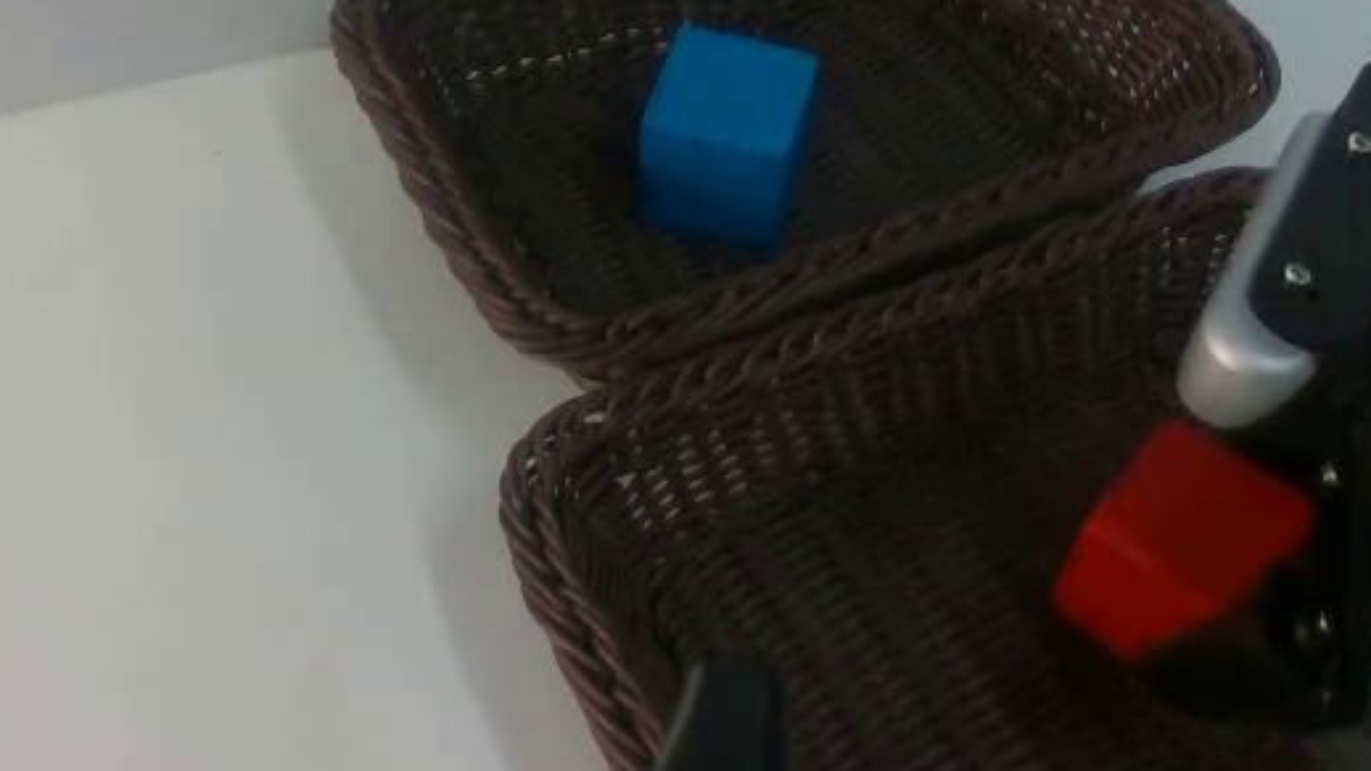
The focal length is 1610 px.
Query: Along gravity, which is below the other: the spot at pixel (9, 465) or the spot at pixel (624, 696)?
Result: It's the spot at pixel (9, 465).
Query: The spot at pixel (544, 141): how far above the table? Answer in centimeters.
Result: Its height is 1.5 cm.
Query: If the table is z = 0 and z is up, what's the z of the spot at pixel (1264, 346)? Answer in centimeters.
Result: It's 19.1 cm up.
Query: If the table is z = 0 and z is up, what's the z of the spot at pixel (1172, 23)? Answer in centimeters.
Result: Its height is 6.0 cm.
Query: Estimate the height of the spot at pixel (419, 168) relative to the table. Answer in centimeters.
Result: Its height is 7.1 cm.
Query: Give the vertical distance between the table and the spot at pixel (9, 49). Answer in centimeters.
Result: It's 3.2 cm up.
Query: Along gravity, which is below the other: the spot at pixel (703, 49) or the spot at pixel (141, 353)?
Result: The spot at pixel (141, 353) is lower.
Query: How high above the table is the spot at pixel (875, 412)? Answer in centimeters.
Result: Its height is 3.3 cm.
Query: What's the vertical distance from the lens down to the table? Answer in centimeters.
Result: The camera is at 44.2 cm.
